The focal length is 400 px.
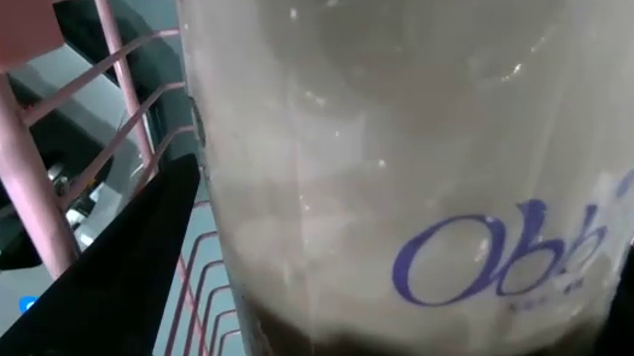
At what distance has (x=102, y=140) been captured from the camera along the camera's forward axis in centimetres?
57.5

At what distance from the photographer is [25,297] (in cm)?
70.1

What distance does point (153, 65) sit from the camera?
737 mm

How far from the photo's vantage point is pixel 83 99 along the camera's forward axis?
548mm

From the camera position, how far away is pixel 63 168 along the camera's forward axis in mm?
616
